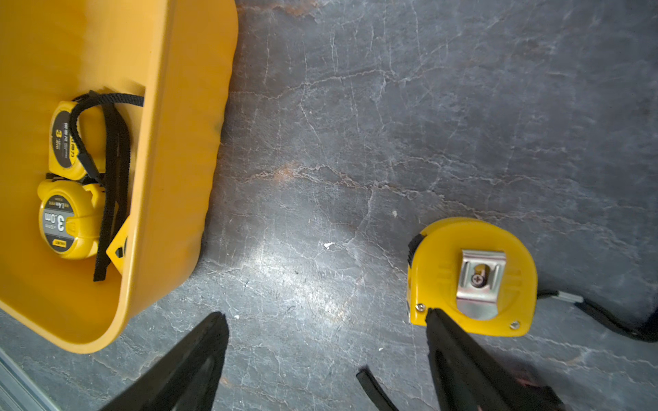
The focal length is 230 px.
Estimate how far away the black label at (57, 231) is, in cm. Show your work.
Physical span ~ 4.1 cm
Opposite edges: (57, 195), (58, 251)
Apparent span = sqrt((58 - 57)**2 + (251 - 195)**2) = 56 px
Distance from the camera = focal length * physical span / apparent span = 230 * 4.1 / 56 = 16.8 cm
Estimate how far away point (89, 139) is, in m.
0.170
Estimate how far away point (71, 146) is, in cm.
17.2
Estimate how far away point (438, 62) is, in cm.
13.2
